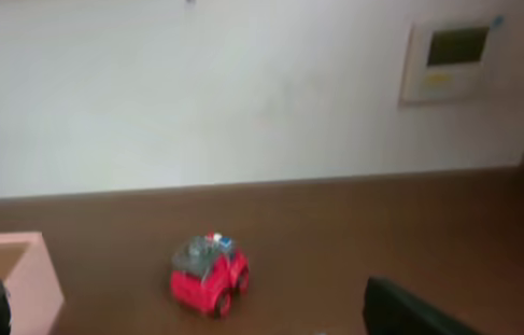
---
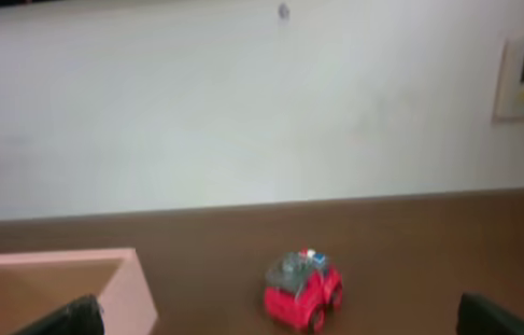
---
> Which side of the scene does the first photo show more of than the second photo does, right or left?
right
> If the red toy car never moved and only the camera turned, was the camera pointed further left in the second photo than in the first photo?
yes
